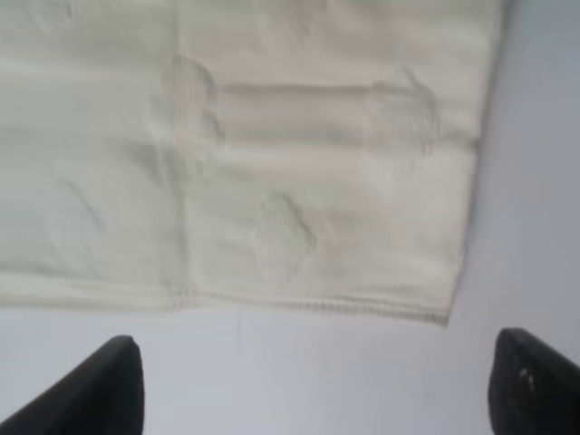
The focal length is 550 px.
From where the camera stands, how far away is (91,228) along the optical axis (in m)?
0.25

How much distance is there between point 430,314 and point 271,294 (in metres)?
0.07

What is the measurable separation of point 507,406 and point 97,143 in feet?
0.64

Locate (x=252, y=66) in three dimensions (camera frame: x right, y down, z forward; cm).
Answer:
(-1.5, -6.0, 22.3)

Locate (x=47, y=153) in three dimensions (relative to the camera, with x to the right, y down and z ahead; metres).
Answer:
(-0.105, -0.027, 0.241)

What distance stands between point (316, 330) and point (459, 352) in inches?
2.62

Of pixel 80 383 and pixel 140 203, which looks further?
pixel 140 203

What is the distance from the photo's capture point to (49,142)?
24.0 centimetres

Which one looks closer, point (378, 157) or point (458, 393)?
point (378, 157)

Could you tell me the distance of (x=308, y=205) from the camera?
0.789 ft

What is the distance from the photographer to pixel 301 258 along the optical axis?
24.9 centimetres

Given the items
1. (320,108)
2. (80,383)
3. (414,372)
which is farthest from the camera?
(414,372)

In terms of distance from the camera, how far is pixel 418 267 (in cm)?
24.4

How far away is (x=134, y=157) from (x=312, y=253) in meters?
0.09

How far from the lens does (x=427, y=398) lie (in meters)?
0.27

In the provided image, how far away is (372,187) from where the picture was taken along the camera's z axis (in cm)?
23.5

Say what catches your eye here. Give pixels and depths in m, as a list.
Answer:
- towel (245, 154): 0.235 m

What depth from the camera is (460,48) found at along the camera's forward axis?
8.42 inches
